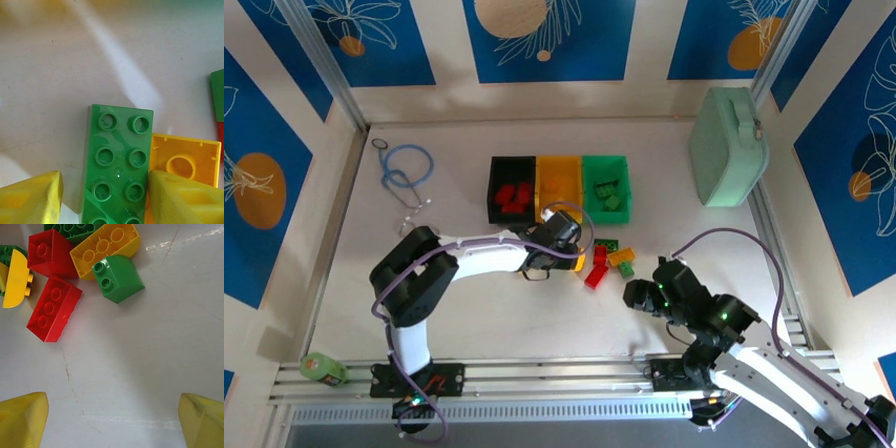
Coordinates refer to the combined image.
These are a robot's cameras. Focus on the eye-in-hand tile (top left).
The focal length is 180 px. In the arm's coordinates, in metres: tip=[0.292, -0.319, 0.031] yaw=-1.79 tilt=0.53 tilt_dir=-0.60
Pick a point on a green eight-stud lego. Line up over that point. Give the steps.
Green eight-stud lego: at (118, 177)
Where the gripper would land: (105, 180)
Error right in the picture ≈ 0.004 m
Error up in the picture ≈ 0.003 m
Picture right, in the arm's axes = (cos(yaw), sin(yaw)) = (cos(-1.79), sin(-1.79)) = (-0.217, -0.976)
Picture up, in the arm's axes = (-sin(yaw), cos(yaw)) = (0.976, -0.217)
Move = error right * picture right + error up * picture up = 0.004 * (-0.217, -0.976) + 0.003 * (0.976, -0.217) = (0.002, -0.005) m
Goal = tip + move = (0.292, -0.319) + (0.002, -0.005) = (0.294, -0.324) m
Distance to move = sqrt(0.002^2 + (-0.005)^2) = 0.005 m
Lined up before the move (within 0.02 m)? 0.005 < 0.02, so yes
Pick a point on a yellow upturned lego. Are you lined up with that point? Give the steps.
Yellow upturned lego: at (185, 163)
Where the gripper would land: (105, 180)
Error right in the picture ≈ 0.038 m
Error up in the picture ≈ 0.008 m
Picture right, in the arm's axes = (cos(yaw), sin(yaw)) = (cos(-1.79), sin(-1.79)) = (-0.217, -0.976)
Picture up, in the arm's axes = (-sin(yaw), cos(yaw)) = (0.976, -0.217)
Move = error right * picture right + error up * picture up = 0.038 * (-0.217, -0.976) + 0.008 * (0.976, -0.217) = (0.000, -0.039) m
Goal = tip + move = (0.292, -0.319) + (0.000, -0.039) = (0.292, -0.358) m
Distance to move = sqrt(0.000^2 + (-0.039)^2) = 0.039 m
Lined up (within 0.02 m)? 0.039 >= 0.02, so no
